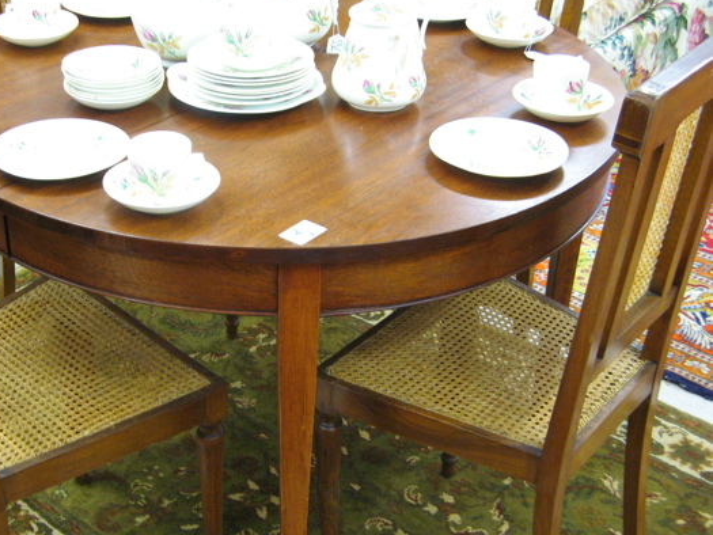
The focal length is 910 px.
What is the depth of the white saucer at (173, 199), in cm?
117.1
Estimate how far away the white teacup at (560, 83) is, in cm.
138.0
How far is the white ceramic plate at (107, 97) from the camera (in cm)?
140.4
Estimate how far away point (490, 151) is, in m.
1.289
